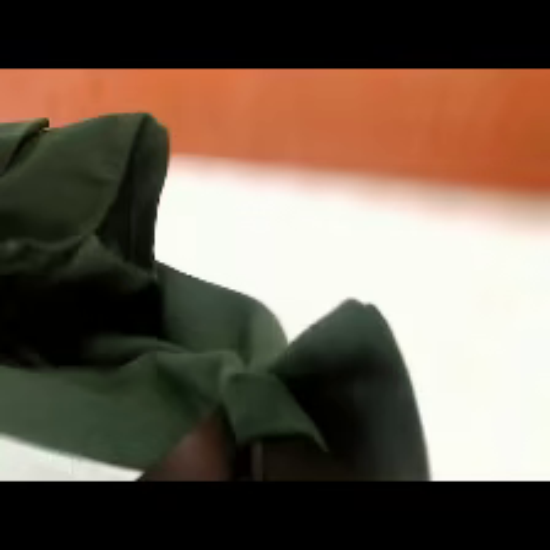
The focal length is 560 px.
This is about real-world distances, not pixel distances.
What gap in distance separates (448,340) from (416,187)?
16.9cm

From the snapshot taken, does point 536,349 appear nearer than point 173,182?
Yes

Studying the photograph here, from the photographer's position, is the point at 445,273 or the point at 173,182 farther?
the point at 173,182

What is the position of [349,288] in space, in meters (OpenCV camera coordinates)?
(0.116, -0.018, 0.589)

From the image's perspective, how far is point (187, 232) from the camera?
0.715 meters

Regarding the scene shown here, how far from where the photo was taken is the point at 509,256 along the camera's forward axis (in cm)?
52.5

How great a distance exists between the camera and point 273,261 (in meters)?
0.641

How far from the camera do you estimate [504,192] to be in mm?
550

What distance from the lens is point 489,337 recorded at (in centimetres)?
51.6

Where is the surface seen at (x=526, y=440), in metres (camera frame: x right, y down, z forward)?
(0.242, 0.114, 0.476)

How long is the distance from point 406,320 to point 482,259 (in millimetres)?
91

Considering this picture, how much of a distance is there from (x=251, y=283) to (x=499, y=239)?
0.851 feet

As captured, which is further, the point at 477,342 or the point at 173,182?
the point at 173,182

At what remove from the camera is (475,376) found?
51.2cm

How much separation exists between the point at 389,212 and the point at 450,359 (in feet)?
0.560

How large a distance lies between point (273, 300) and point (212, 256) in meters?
0.107

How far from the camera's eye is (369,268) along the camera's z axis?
1.917 ft

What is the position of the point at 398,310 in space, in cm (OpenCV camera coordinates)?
(15.9, 0.5, 55.8)

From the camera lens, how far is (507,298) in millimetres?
516

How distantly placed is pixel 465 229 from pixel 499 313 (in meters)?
0.090

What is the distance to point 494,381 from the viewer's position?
50.4 centimetres
